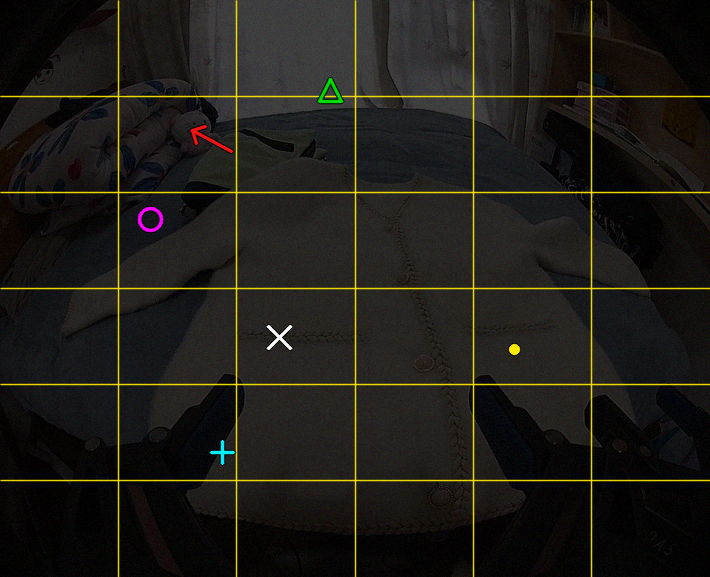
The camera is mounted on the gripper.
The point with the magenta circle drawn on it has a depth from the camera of 0.54 m.
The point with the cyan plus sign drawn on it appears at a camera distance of 0.20 m.
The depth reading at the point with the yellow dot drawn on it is 0.28 m.
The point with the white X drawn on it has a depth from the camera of 0.30 m.
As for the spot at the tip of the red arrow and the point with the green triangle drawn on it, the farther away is the point with the green triangle drawn on it.
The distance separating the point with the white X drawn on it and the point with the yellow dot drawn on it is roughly 0.27 m.
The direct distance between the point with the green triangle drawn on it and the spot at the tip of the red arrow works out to 0.74 m.
